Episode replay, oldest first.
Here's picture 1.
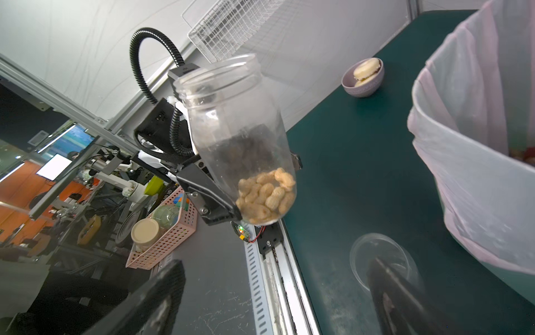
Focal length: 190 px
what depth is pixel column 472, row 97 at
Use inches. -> 7.1
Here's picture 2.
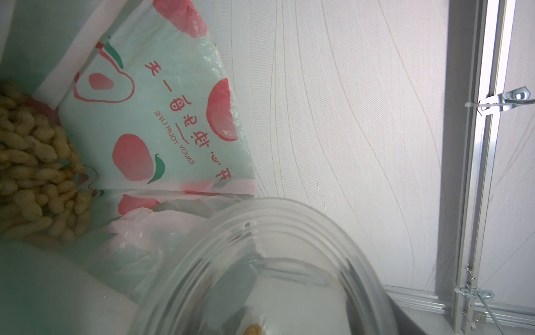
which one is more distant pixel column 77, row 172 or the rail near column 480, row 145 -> rail near column 480, row 145
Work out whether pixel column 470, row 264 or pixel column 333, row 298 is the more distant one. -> pixel column 470, row 264
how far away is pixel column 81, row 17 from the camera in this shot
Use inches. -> 5.2
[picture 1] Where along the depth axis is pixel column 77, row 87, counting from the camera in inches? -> 21.0
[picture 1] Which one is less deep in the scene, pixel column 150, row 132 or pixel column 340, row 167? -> pixel column 150, row 132
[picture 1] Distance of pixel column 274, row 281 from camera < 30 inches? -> Yes.
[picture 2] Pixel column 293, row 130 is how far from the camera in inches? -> 19.8
